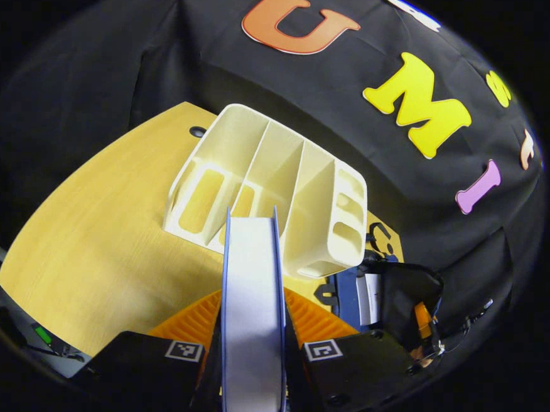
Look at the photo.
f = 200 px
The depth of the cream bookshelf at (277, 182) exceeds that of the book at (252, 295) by 32.1 centimetres.
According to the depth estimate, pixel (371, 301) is 40.6 centimetres from the camera.
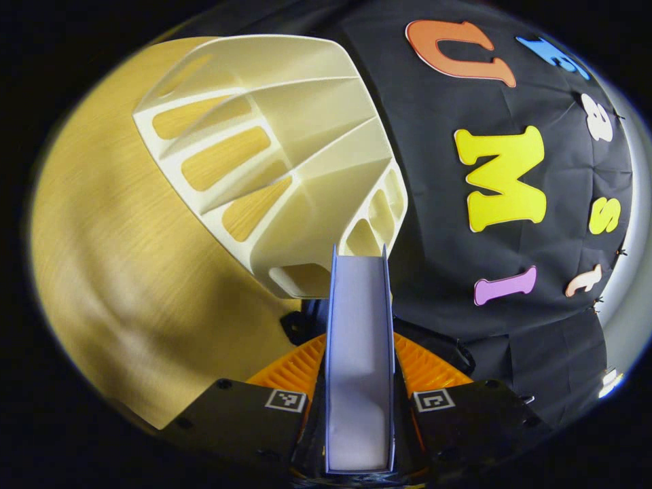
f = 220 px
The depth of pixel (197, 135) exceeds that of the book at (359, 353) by 8.6 centimetres.
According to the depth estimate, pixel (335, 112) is 26.0 centimetres from the camera.
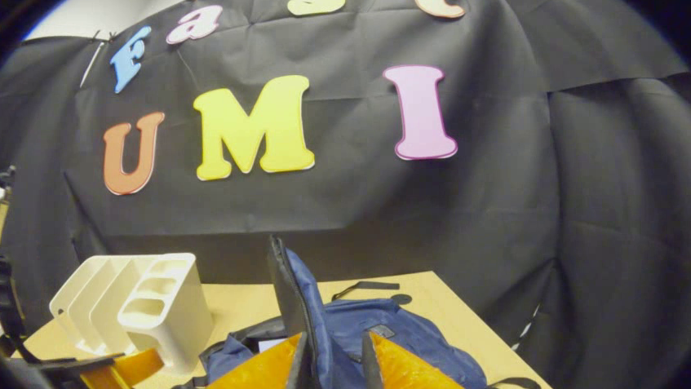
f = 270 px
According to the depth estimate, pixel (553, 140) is 60.2 centimetres from the camera.
